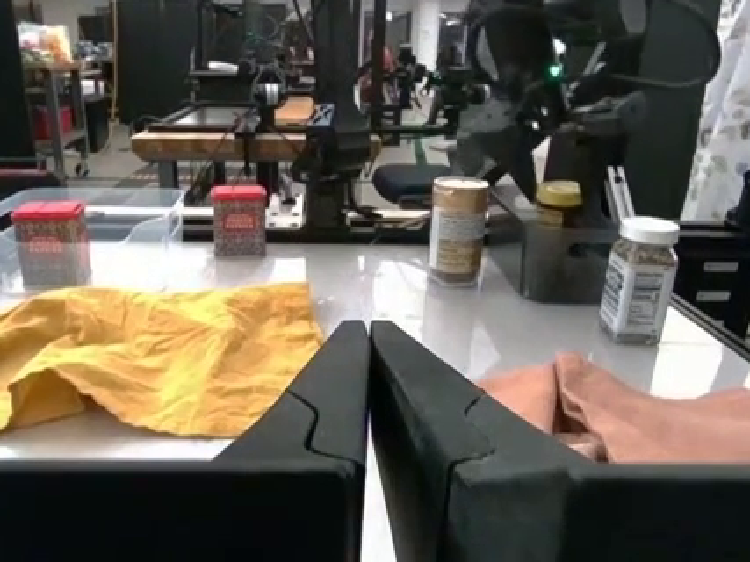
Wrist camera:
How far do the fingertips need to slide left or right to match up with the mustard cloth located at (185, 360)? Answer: Left by 11.9 centimetres
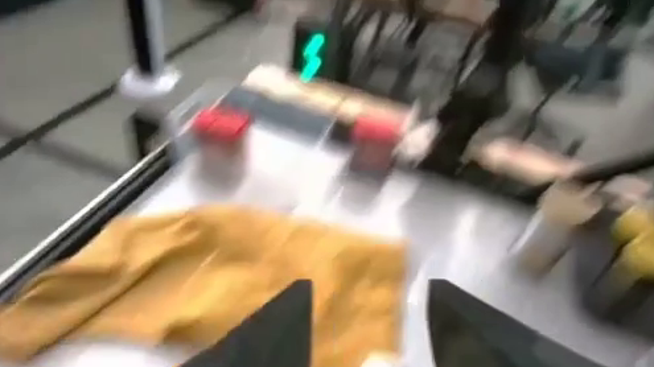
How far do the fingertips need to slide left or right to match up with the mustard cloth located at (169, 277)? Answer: Left by 18.9 centimetres
